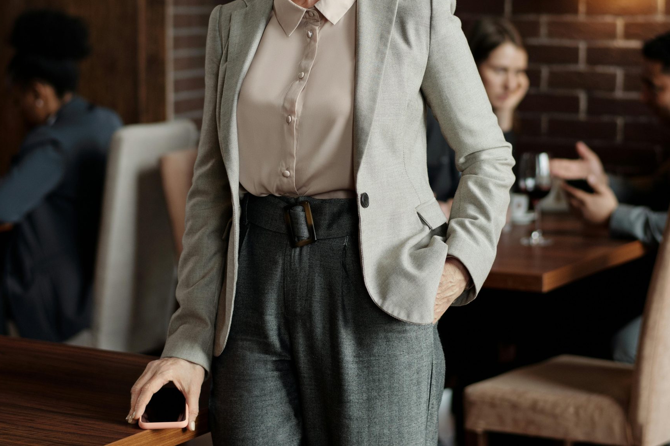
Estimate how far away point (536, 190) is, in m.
2.932
